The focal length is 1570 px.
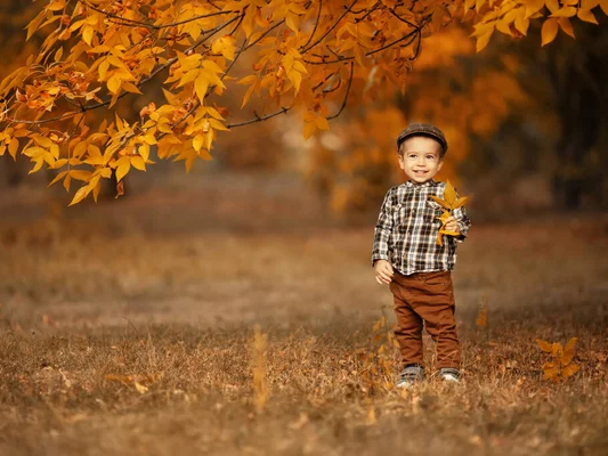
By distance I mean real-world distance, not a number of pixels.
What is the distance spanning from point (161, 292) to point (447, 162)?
1340 centimetres

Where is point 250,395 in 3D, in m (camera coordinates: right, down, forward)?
(-0.30, 0.94, 8.87)

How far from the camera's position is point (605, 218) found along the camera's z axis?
3652cm

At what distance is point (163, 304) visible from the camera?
20900mm

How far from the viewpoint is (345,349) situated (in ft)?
40.2

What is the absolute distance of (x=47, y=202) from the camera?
155 feet

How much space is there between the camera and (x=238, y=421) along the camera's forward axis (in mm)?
7702

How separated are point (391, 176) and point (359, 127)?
4582 millimetres

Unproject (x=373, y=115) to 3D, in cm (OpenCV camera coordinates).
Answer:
(161, -260, 3626)

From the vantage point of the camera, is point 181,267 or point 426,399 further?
point 181,267

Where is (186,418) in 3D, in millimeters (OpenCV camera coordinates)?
(-569, 926, 7604)

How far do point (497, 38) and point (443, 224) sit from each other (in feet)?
80.3

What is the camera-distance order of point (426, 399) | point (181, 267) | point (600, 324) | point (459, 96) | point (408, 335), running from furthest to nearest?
point (459, 96) > point (181, 267) > point (600, 324) > point (408, 335) > point (426, 399)

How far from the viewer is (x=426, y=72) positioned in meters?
36.3

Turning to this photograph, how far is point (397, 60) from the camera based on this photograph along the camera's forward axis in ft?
39.0

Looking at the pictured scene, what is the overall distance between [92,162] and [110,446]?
2898 millimetres

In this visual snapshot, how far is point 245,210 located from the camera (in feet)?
185

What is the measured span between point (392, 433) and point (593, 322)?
7558mm

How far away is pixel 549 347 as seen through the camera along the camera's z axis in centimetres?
986

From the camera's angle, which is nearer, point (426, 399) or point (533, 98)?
point (426, 399)

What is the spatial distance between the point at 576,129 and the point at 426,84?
11.9ft

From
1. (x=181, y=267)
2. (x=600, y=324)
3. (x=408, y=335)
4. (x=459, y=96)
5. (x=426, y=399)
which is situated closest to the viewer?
(x=426, y=399)

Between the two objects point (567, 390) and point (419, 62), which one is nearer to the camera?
point (567, 390)
